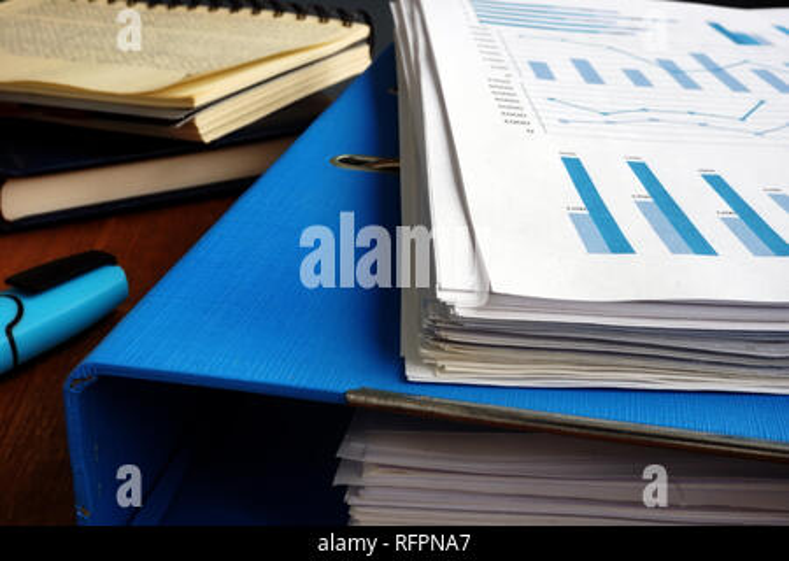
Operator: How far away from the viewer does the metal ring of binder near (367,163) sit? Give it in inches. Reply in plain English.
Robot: Close to 19.7 in.
